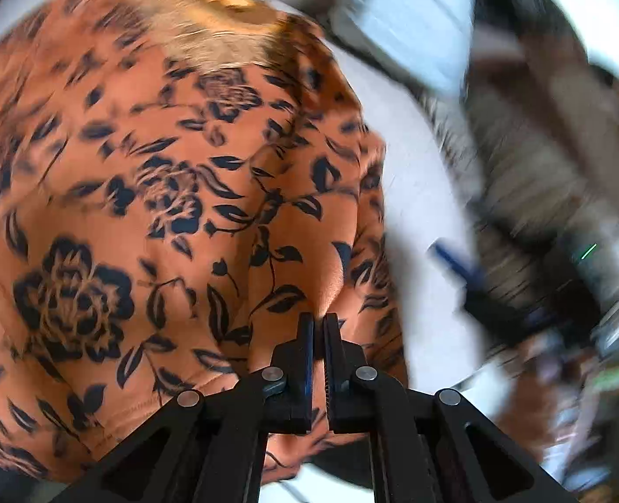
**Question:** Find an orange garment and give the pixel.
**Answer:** (144, 216)

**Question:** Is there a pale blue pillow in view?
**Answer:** Yep.

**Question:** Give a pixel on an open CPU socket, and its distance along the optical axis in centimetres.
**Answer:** I don't see any open CPU socket in this image.

